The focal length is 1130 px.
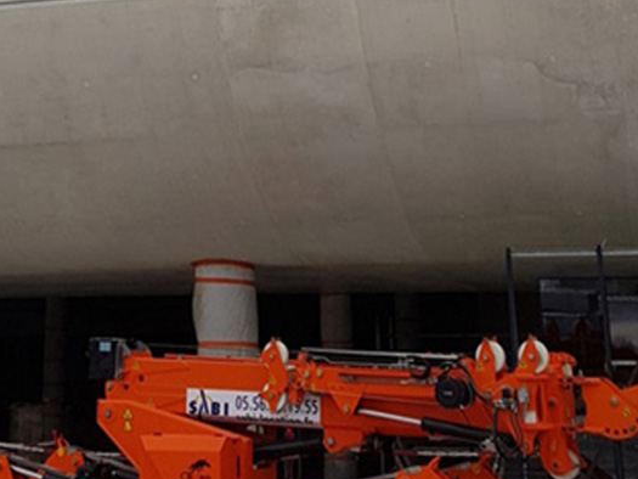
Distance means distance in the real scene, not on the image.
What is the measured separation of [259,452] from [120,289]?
30.1 ft

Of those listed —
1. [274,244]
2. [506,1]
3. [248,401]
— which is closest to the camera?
[248,401]

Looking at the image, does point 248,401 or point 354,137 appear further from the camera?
point 354,137

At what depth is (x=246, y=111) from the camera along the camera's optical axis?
499 inches

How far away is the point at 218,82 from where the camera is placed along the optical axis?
12562 millimetres

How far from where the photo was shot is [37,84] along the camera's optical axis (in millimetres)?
12851

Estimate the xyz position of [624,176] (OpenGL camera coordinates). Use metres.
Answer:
(3.29, 0.68, -12.82)

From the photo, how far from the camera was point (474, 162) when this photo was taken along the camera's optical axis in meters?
12.9

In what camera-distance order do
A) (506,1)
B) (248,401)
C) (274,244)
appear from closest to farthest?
1. (248,401)
2. (506,1)
3. (274,244)

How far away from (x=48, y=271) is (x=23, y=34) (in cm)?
400

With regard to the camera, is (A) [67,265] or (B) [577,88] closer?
(B) [577,88]

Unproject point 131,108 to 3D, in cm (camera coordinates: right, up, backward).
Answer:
(-216, 152, -1289)

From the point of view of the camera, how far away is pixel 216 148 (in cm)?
1304

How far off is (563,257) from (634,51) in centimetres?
289

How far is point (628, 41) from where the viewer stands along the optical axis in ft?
39.1

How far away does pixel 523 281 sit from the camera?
16.1 metres

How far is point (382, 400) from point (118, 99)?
5180mm

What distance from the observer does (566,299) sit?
44.9 feet

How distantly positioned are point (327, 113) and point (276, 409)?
4058mm

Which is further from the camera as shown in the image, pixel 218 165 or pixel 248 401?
pixel 218 165

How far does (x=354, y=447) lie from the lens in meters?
9.85

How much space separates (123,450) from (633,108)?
252 inches

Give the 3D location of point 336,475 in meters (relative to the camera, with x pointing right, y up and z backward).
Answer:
(0.24, -3.63, -17.49)
